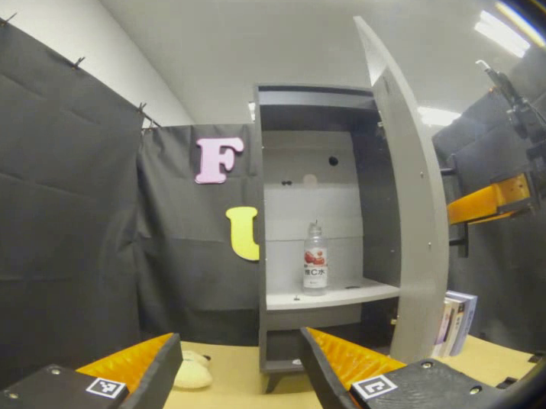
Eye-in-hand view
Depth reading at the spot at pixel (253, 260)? 1.330 m.
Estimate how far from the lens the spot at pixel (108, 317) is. 0.814 m.
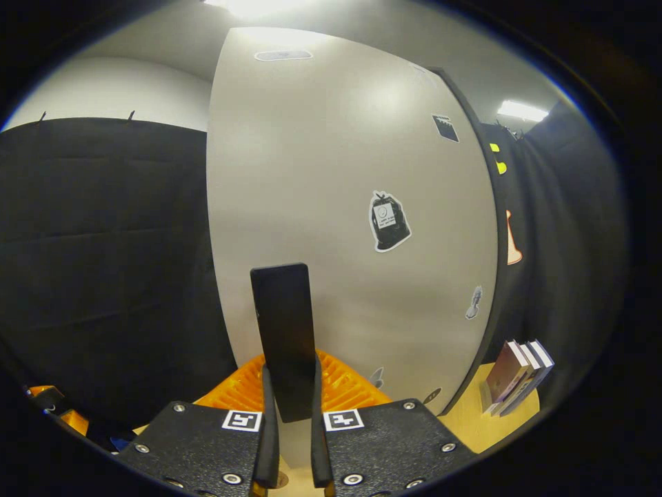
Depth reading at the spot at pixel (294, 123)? 0.135 m.
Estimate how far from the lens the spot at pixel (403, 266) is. 0.147 m.
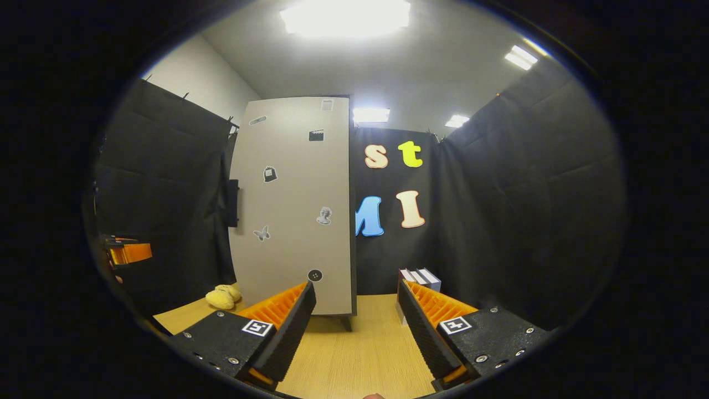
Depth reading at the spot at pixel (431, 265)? 1.054 m.
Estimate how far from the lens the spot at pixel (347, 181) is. 0.373 m.
